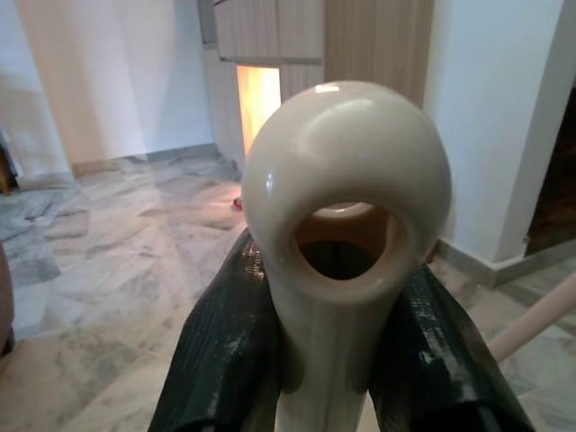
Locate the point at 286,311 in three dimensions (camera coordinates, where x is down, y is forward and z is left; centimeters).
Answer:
(1.6, 6.0, 0.1)

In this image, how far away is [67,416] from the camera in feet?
2.963

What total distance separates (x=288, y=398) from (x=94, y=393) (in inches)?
43.35

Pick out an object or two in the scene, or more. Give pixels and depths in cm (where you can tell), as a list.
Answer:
- wooden cabinet (373,40)
- marble floor (109,261)
- cream dustpan handle (346,226): 6.4 cm
- lit doorway (256,100)

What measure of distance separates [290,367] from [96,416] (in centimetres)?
107.1

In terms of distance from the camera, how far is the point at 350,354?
65 mm

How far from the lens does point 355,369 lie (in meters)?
0.069

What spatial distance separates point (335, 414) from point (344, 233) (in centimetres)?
4.5

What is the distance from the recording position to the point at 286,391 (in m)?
0.078

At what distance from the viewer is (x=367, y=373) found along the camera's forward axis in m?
0.075

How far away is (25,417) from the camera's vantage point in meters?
0.906

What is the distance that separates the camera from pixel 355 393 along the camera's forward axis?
78 millimetres

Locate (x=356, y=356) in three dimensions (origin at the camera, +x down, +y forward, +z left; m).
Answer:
(0.025, 0.066, -0.011)

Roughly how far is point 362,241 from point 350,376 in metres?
0.027

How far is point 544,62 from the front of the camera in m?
0.961
